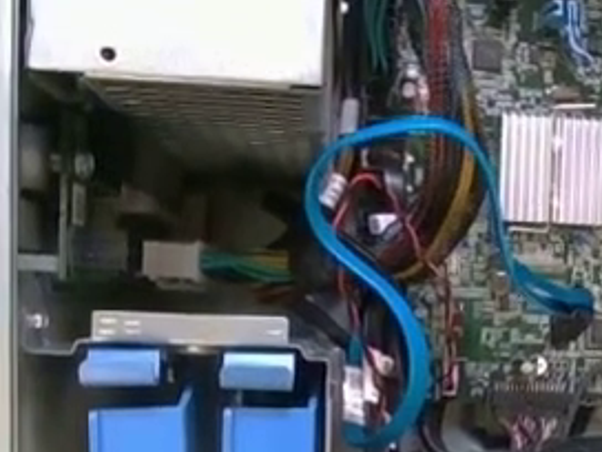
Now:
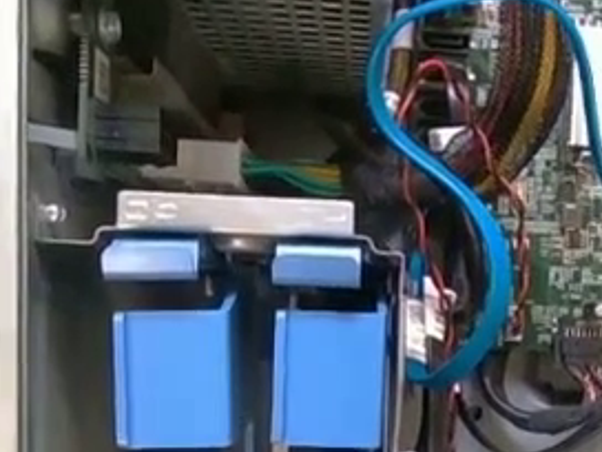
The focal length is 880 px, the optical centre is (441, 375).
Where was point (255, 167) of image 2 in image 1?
[213, 261]
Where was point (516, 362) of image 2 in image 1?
[453, 411]
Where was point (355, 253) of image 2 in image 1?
[289, 360]
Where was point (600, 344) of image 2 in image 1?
[527, 397]
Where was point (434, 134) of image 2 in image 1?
[374, 219]
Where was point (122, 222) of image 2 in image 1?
[96, 336]
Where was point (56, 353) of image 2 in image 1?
[40, 440]
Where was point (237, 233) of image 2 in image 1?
[192, 343]
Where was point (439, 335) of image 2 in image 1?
[375, 400]
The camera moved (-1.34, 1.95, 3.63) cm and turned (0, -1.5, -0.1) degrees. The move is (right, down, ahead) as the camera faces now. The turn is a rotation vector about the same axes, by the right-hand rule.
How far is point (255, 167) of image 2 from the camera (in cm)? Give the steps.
In image 1: (213, 261)
Lens distortion: small
With the camera's turn undone = (213, 261) rotated by (0, 1.5, 0.1) degrees = (238, 261)
Shift in y = 261 − 167 = 94 px
Pixels from centre = 261 − 375 = -114 px
Depth = (focal length × move down − pixels from centre × move ahead) / shift = (880 × 1.95 − (-114) × 3.63) / 94 = (1716 − (-413.82)) / 94 = 2129.82 / 94 = 22.7 cm
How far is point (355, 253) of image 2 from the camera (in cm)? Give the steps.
In image 1: (289, 360)
Lens distortion: small
With the camera's turn undone = (289, 360) rotated by (0, 1.5, 0.1) degrees = (313, 360)
Shift in y = 360 − 253 = 107 px
Pixels from centre = 360 − 375 = -15 px
Depth = (focal length × move down − pixels from centre × move ahead) / shift = (880 × 1.95 − (-15) × 3.63) / 107 = (1716 − (-54.45)) / 107 = 1770.45 / 107 = 16.5 cm
